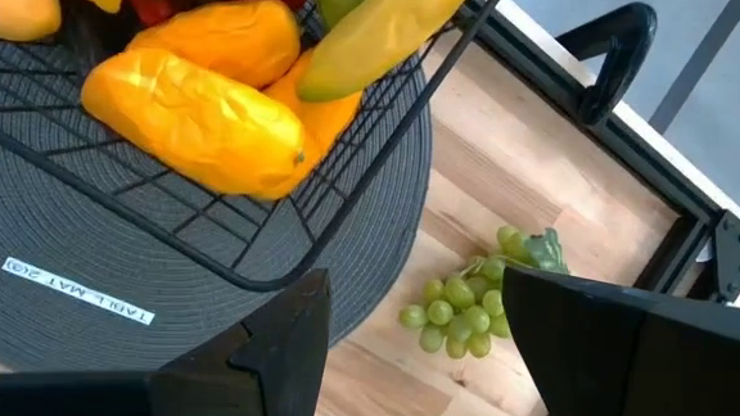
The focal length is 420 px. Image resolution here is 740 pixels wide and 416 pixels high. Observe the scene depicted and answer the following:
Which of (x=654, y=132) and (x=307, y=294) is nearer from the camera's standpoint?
(x=307, y=294)

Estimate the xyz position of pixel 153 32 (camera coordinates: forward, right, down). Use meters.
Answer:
(0.239, -0.123, -0.100)

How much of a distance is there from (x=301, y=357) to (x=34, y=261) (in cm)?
29.6

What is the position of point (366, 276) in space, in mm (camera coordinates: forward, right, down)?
(325, -2, 54)

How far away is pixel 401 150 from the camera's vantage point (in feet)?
1.05

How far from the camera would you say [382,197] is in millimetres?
321

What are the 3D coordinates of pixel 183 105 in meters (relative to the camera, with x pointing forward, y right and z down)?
(0.203, -0.090, -0.049)

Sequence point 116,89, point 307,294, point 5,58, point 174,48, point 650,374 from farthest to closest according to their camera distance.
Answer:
point 5,58 → point 174,48 → point 116,89 → point 307,294 → point 650,374

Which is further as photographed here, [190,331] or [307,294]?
[190,331]

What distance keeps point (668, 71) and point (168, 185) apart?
1531mm

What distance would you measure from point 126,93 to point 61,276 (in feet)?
0.53

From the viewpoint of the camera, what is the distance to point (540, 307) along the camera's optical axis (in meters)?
0.08

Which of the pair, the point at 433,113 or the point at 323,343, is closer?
the point at 323,343

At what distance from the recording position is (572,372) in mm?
74

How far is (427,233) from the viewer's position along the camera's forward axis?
330 mm

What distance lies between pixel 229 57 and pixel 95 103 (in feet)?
0.23

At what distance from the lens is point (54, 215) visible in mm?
283

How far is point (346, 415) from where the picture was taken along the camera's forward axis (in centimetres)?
33.4

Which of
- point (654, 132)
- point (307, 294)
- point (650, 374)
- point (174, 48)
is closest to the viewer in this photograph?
point (650, 374)

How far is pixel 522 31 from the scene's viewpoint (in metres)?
0.32

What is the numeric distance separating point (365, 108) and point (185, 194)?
143 millimetres

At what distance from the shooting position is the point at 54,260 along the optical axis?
0.29 m

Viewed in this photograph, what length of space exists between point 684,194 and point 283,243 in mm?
341
